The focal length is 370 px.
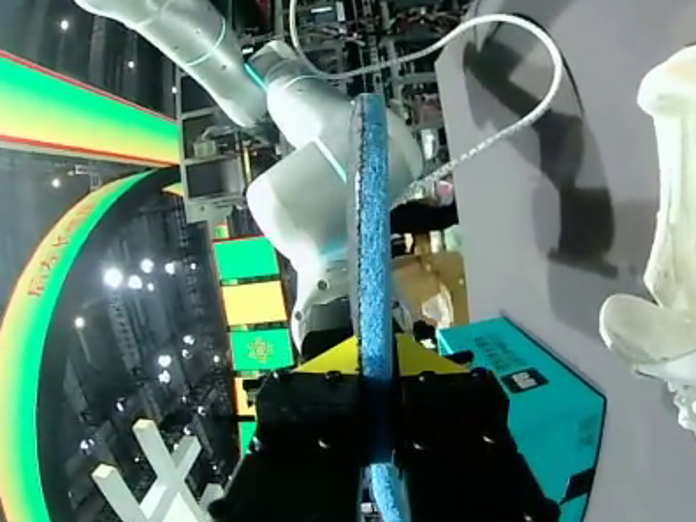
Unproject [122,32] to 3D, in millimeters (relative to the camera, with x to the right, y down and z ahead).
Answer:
(-4067, -3596, 4609)

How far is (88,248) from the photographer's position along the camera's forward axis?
399.9 cm

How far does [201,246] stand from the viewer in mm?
7118

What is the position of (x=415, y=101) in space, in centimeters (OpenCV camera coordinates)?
(42.8, -103.5, 223.3)

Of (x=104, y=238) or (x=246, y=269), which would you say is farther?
(x=246, y=269)

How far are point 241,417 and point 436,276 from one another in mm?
6367

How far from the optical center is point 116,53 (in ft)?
15.154

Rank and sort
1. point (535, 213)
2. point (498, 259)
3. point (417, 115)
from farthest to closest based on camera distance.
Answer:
point (417, 115) → point (498, 259) → point (535, 213)

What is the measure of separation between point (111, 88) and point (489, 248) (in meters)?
6.351

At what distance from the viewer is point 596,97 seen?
29.0 centimetres

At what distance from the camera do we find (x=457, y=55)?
2.199 feet

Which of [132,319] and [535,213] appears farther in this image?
[132,319]

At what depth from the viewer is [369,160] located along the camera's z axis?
0.095 meters

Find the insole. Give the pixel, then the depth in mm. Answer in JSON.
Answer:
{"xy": [369, 238], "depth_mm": 95}

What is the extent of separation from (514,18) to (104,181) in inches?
239.55

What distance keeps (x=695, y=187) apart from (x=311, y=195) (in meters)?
0.308

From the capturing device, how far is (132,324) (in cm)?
530.1

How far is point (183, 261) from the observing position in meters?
6.887
